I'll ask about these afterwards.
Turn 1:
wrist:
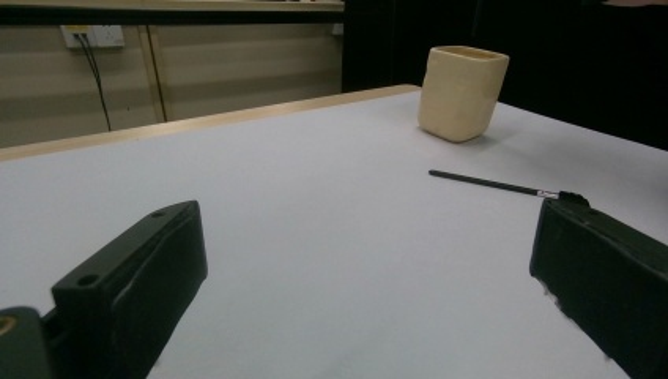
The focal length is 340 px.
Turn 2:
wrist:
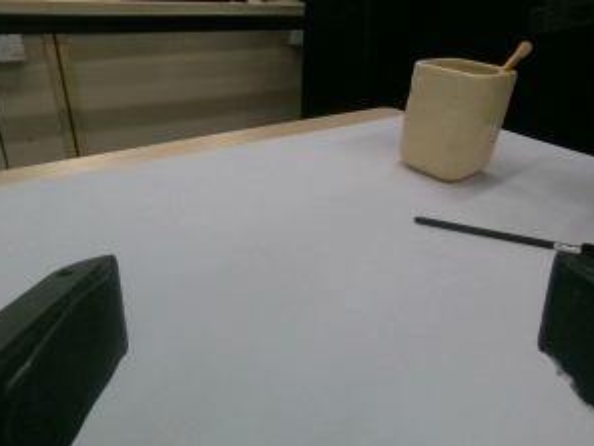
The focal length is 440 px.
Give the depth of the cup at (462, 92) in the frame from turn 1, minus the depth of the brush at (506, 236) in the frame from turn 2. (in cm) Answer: 6.0
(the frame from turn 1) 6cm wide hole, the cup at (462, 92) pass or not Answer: Nope.
